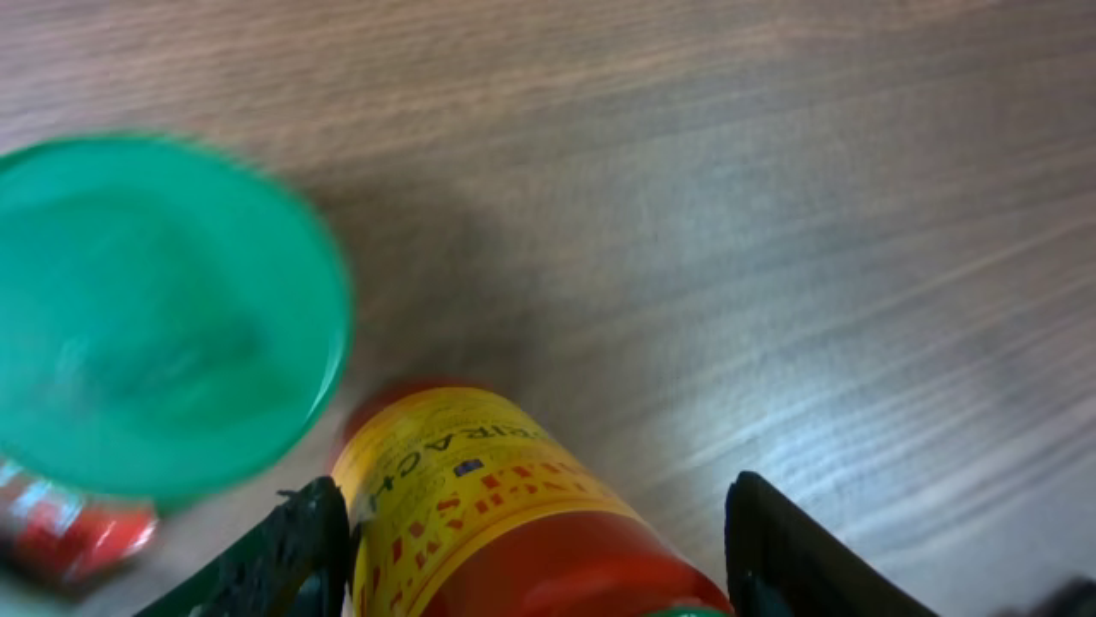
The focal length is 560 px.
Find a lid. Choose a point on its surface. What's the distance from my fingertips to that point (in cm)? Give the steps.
Where the fingertips would meet: at (542, 506), depth ~ 9.5 cm
Lid: at (177, 297), depth ~ 9.6 cm
Ahead = object depth - fingertip depth = 9.6 - 9.5 = 0.1 cm
Right of the fingertips ~ -6.4 cm
Down from the fingertips ~ -3.6 cm
Distance = sqrt(ahead**2 + right**2 + down**2) = sqrt(0.1**2 + (-6.4)**2 + (-3.6)**2) = 7.3 cm
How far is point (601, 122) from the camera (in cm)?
20.9
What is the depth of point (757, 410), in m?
0.24
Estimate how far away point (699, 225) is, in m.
0.23
